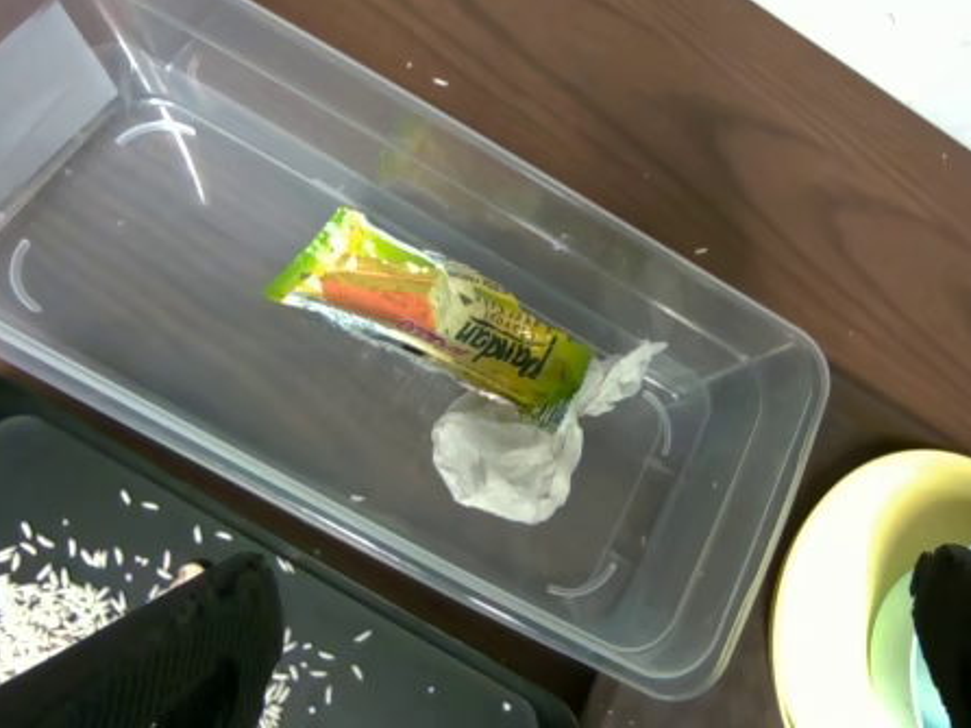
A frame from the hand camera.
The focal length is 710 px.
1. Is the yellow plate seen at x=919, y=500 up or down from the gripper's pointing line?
down
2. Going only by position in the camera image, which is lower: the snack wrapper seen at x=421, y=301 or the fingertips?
the fingertips
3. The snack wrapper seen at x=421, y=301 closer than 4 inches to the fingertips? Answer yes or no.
no
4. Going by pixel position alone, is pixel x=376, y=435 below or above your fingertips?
above
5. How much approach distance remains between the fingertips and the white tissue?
6.5 inches
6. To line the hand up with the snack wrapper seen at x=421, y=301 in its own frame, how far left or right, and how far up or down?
left by 2.8 inches, down by 1.8 inches
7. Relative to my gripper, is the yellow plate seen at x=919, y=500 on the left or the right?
right
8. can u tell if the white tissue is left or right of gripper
left
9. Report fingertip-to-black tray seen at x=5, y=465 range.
11.1 inches
